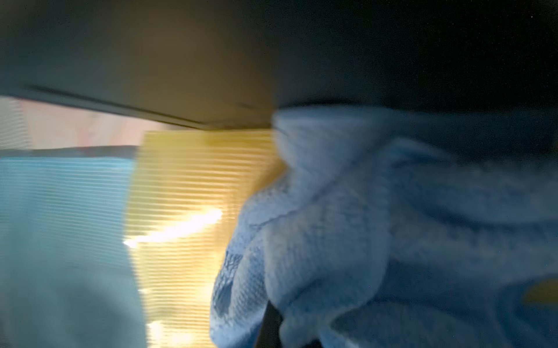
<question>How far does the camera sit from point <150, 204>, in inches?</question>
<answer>4.9</answer>
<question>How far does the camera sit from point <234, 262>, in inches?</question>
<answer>4.2</answer>
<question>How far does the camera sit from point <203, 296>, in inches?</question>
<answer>5.0</answer>
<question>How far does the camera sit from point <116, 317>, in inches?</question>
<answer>6.0</answer>
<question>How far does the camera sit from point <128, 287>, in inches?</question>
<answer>5.7</answer>
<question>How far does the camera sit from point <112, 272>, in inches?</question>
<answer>5.8</answer>
